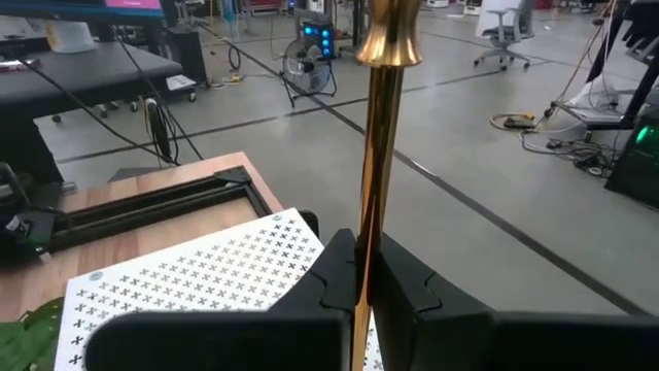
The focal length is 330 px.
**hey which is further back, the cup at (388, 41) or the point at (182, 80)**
point at (182, 80)

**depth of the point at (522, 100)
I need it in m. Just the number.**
3.3

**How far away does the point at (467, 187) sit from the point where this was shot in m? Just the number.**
2.1

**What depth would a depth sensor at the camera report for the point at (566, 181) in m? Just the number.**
2.1

